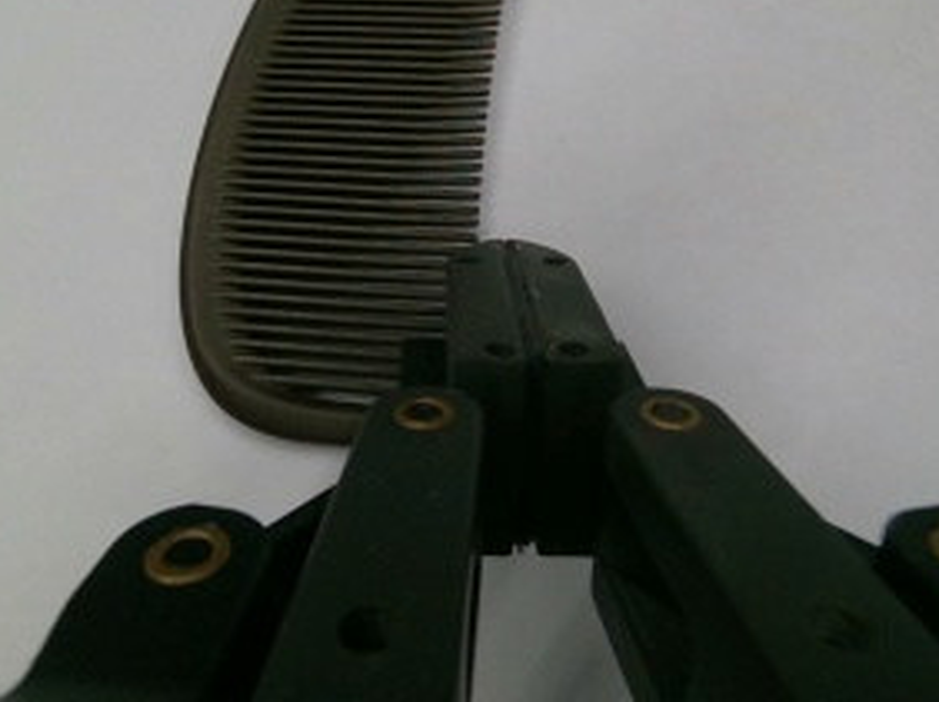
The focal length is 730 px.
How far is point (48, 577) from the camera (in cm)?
10.8
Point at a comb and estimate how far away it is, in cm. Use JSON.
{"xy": [334, 187], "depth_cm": 11.9}
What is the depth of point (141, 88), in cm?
14.8
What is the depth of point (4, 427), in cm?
11.9
